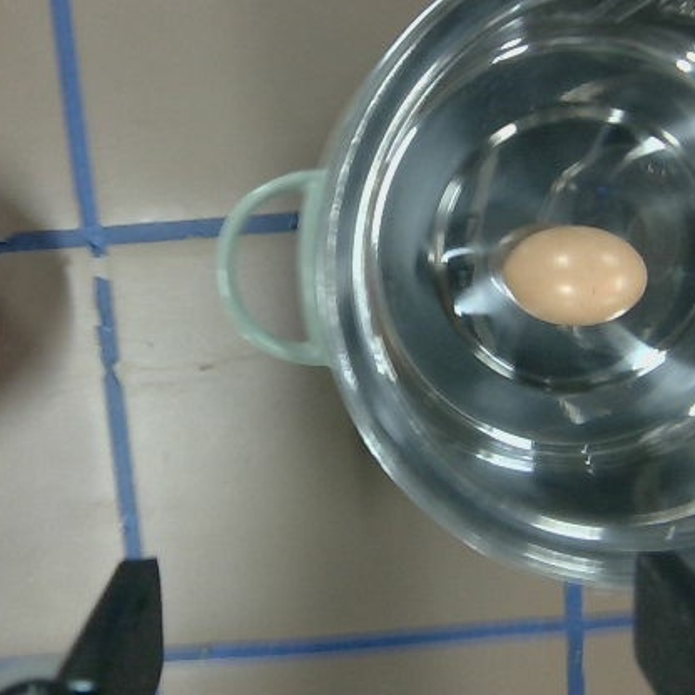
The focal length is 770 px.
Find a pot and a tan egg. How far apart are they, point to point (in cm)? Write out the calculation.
Pot: pixel (645, 77), depth: about 33.6 cm
Tan egg: pixel (573, 276), depth: about 32.4 cm
Gap in the image plane: about 9.3 cm
Depth gap = 33.6 - 32.4 = 1.2 cm
Distance = sqrt(gap in the image plane^2 + depth gap^2) = sqrt(9.3^2 + 1.2^2) = 9.4 cm
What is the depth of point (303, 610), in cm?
42.9
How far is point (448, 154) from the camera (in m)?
0.351
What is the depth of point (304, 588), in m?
0.427
